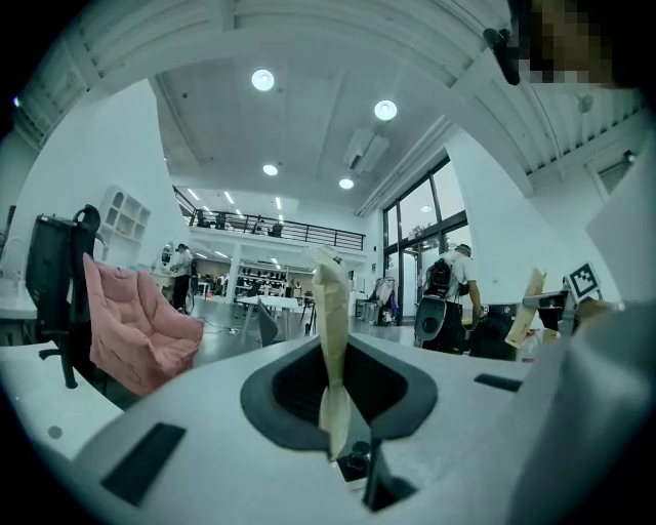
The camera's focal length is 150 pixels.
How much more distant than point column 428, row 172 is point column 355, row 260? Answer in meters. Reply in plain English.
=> Something like 2.73 metres.
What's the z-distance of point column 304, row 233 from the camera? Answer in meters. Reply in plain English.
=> That's 6.32 metres.
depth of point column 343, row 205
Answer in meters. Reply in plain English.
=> About 7.06 metres from the camera.
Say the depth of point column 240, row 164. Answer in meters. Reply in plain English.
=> Depth: 5.20 metres.
